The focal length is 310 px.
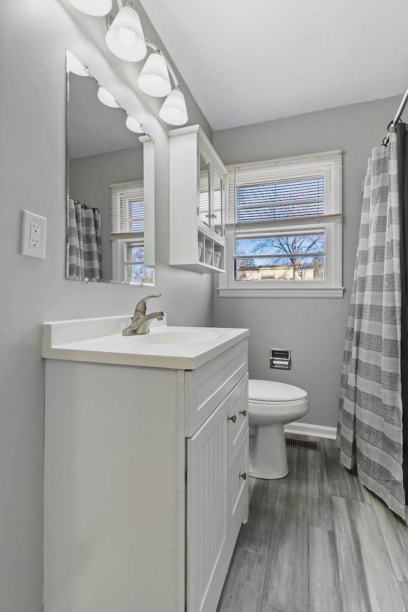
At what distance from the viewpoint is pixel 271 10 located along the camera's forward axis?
1543 millimetres

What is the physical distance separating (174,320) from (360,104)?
209cm

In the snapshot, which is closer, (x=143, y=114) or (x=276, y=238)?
(x=143, y=114)

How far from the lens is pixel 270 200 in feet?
8.10

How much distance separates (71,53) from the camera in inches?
40.2

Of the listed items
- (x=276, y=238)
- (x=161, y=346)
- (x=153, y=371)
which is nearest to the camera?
(x=153, y=371)

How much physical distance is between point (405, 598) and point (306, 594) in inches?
13.2

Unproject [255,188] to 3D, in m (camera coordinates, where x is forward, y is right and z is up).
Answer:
(2.52, 0.42, 0.96)

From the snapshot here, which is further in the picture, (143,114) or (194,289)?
(194,289)

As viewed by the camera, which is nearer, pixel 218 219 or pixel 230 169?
pixel 218 219

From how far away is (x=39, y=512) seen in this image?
89cm

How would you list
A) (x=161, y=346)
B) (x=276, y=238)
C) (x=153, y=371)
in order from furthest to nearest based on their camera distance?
1. (x=276, y=238)
2. (x=161, y=346)
3. (x=153, y=371)

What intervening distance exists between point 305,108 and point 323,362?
6.34 ft

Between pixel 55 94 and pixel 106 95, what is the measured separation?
0.32m

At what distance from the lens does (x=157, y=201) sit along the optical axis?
1.64 m

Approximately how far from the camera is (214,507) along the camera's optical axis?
95cm

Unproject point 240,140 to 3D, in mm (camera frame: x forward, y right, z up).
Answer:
(2550, 302, 1376)

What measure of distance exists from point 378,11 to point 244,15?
0.68 metres

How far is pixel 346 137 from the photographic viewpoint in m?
2.28

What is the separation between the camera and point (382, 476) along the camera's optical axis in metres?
1.57

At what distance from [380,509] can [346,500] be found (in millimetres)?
156

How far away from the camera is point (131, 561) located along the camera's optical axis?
0.79 m

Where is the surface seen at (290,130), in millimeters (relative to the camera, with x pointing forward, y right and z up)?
(2418, 681, 1385)
